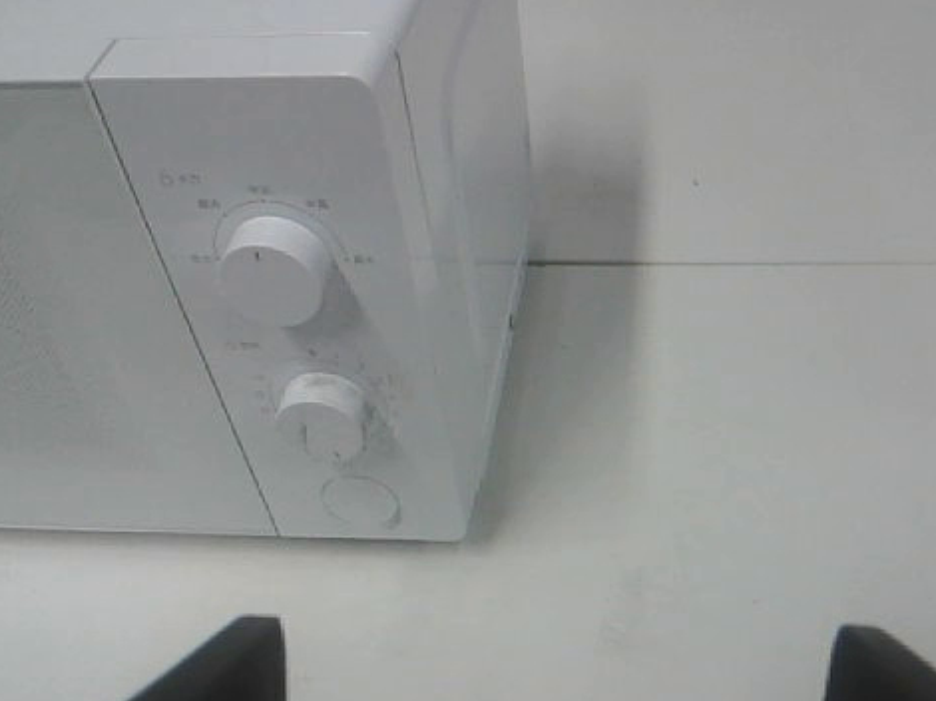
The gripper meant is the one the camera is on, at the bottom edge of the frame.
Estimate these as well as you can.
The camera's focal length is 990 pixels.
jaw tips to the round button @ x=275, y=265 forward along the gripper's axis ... 9.2 inches.
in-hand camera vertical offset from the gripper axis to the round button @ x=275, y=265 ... 0.2 inches up.
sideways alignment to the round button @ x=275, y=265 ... 3.6 inches left.
